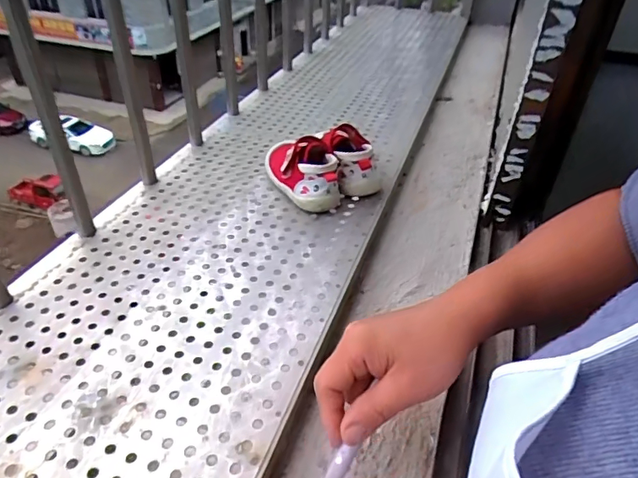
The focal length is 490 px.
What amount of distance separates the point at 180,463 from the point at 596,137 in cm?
52.1

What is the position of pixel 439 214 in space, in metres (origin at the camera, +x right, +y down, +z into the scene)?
(0.156, -0.032, 0.638)

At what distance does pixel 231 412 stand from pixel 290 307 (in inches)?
4.63

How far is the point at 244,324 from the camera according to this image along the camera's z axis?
0.430 meters

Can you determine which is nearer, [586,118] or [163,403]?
[163,403]

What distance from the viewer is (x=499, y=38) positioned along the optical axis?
1281mm

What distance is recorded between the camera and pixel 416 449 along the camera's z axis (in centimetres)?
36.9

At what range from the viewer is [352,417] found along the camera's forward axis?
31.4 cm

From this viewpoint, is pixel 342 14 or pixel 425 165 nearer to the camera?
pixel 425 165

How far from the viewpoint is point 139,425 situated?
35.0 centimetres

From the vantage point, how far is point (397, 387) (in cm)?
31.4

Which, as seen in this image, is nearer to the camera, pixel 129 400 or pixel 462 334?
pixel 462 334

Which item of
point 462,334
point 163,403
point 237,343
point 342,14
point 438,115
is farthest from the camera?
point 342,14

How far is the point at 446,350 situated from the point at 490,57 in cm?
105.5

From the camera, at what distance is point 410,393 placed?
31.5cm

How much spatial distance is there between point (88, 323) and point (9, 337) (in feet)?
0.209

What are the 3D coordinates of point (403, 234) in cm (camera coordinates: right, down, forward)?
(10.2, -0.6, 59.6)

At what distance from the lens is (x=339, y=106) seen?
0.894m

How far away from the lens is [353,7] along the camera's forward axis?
1686 mm

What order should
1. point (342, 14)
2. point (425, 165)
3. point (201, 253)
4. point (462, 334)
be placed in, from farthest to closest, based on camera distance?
point (342, 14) > point (425, 165) > point (201, 253) > point (462, 334)

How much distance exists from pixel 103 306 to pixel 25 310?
6.8 centimetres

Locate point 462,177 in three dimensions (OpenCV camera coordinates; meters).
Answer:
(0.209, -0.089, 0.718)

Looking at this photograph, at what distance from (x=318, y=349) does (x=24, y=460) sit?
0.225m
